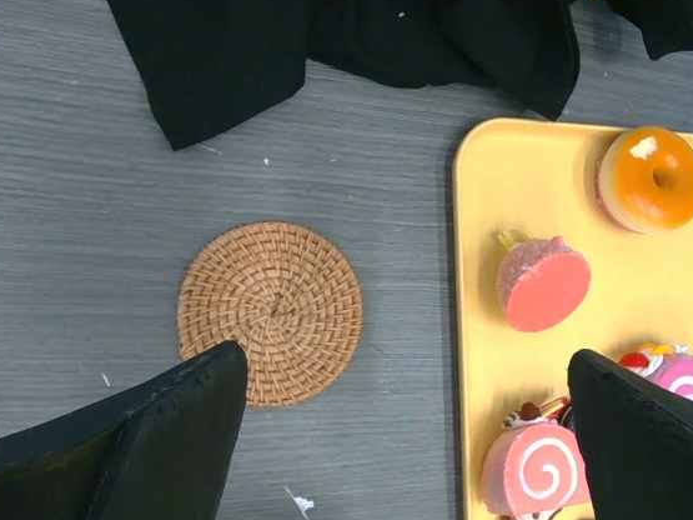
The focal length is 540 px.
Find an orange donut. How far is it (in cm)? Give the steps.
Position in the image: (649, 173)
Opposite edges: (650, 126), (650, 233)
Apparent span = 233 - 126 = 107 px
Physical span ~ 6.5 cm
Distance = focal length * physical span / apparent span = 540 * 6.5 / 107 = 32.8 cm
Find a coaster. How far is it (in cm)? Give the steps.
Position in the image: (271, 296)
Opposite edges: (195, 259), (348, 361)
Apparent span = sqrt((348 - 195)**2 + (361 - 259)**2) = 184 px
Physical span ~ 9.7 cm
Distance = focal length * physical span / apparent span = 540 * 9.7 / 184 = 28.5 cm
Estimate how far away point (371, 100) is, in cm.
30.9
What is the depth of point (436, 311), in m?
0.321
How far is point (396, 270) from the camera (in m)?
0.313
